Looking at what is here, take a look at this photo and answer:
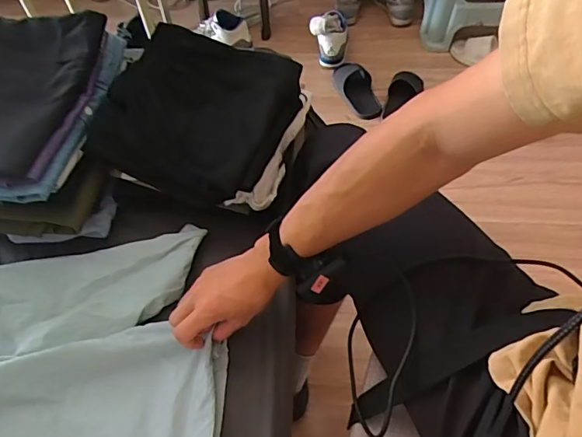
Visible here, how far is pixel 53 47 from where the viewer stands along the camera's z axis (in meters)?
0.72

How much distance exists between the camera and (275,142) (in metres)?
0.67

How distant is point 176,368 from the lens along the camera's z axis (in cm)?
57.2

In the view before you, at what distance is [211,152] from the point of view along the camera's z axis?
0.64 meters

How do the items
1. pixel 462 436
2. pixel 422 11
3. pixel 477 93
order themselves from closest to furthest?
pixel 477 93
pixel 462 436
pixel 422 11

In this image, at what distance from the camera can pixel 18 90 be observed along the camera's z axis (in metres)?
0.69

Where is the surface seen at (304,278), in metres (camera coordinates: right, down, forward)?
(0.016, 0.070, 0.552)

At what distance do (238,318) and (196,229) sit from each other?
0.17m

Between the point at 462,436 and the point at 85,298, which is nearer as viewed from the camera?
the point at 462,436

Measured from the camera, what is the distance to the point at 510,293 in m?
0.49

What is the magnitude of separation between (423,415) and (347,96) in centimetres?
117.9

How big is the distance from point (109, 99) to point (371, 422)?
551mm

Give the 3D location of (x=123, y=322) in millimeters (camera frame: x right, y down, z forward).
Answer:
(-215, 133, 607)

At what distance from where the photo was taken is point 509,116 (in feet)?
1.05

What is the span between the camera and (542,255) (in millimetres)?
1154

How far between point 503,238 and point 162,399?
940mm

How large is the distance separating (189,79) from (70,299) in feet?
1.17

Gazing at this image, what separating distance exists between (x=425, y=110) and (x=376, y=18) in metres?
1.47

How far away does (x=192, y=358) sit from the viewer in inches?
22.59

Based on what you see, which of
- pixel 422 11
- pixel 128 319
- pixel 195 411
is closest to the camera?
pixel 195 411

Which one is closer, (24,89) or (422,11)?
(24,89)

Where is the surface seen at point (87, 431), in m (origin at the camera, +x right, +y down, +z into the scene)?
(-0.236, 0.247, 0.549)
